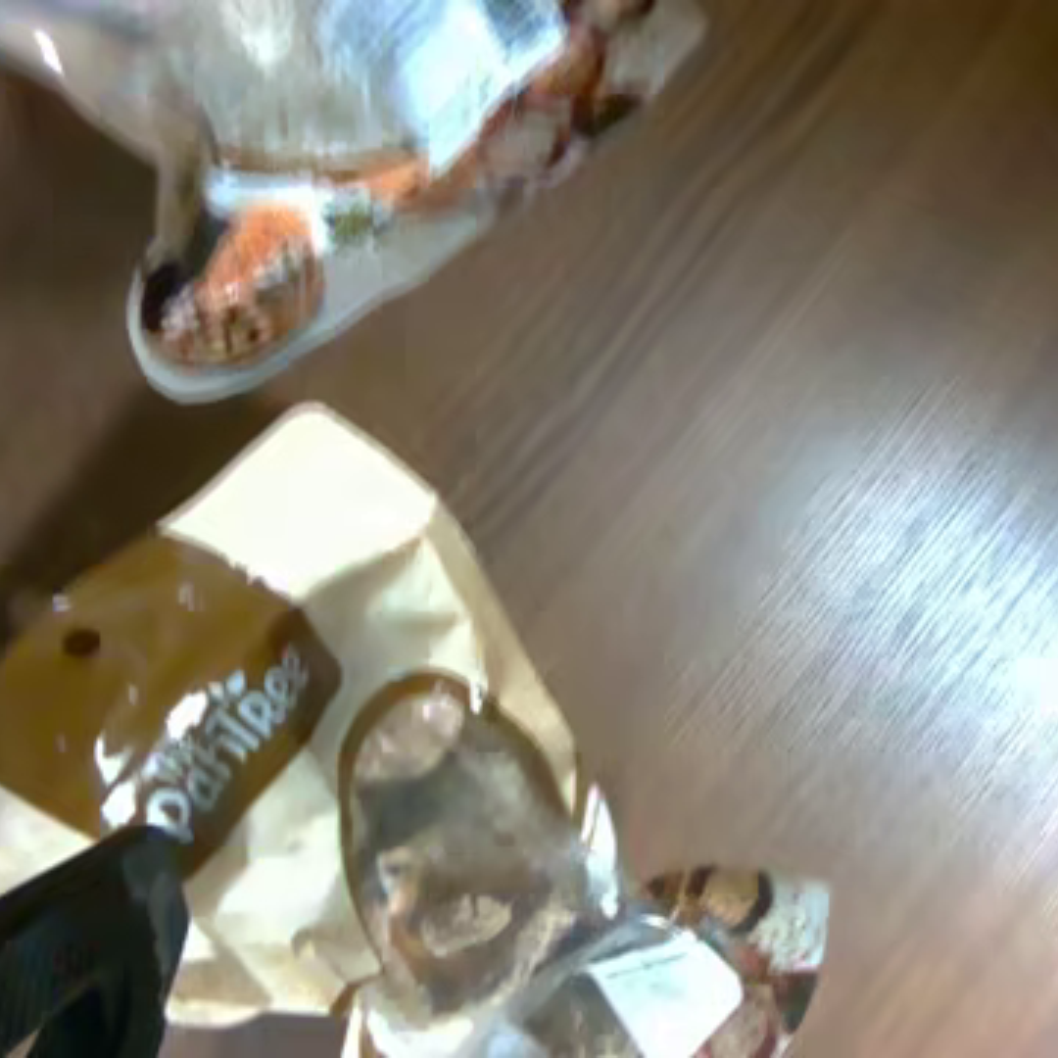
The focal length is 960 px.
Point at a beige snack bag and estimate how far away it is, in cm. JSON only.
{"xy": [166, 706], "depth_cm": 21.8}
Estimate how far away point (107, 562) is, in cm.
20.6
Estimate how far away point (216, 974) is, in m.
0.21
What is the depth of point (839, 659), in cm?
29.7
